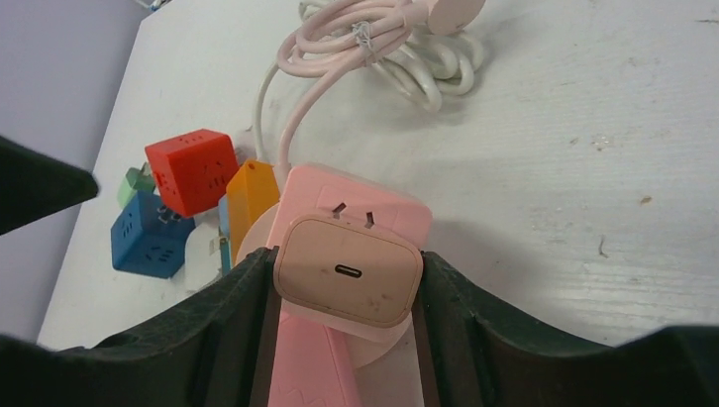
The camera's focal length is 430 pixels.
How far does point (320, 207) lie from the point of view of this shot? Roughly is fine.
Roughly 169 mm.
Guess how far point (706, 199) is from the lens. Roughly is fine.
180 mm.
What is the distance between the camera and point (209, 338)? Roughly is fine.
75 mm or so.
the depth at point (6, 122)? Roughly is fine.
It's 656 mm away.
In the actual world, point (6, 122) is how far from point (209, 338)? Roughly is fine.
approx 797 mm
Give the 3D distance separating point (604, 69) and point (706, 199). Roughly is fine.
I get 83 mm.
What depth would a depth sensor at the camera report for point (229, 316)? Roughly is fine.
Looks like 87 mm.
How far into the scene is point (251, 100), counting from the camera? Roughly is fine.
Roughly 450 mm.
